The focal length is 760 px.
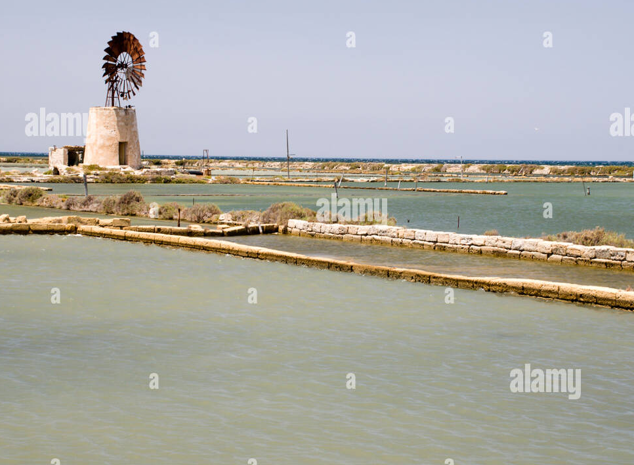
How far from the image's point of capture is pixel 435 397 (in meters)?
6.45

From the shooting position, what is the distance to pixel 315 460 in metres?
5.08

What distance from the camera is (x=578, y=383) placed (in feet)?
22.4

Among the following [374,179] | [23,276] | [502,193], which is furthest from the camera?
[374,179]

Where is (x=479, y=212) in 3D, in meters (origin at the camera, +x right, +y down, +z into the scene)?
(7.00, -0.86, 32.54)

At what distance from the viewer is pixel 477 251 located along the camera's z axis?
1603 centimetres

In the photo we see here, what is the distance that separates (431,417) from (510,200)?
3758cm

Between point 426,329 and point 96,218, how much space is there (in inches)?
688

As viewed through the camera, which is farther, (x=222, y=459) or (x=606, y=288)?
(x=606, y=288)

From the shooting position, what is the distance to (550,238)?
1690 centimetres

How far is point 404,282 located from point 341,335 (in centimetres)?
405

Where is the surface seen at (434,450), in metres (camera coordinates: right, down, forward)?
(0.82, 1.52, 5.26)

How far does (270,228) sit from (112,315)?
432 inches

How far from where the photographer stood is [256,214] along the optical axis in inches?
1009

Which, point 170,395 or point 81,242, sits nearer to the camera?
point 170,395

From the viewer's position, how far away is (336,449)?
17.3ft

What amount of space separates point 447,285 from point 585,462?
7245mm

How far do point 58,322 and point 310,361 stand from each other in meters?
3.47

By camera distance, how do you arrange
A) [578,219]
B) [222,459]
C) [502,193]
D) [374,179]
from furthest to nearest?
[374,179] → [502,193] → [578,219] → [222,459]

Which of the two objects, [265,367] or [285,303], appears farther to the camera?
[285,303]

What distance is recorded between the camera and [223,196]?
41.9 metres

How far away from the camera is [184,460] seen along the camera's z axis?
5.11 m

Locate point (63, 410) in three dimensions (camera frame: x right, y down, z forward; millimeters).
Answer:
(-1984, 1396, 6045)
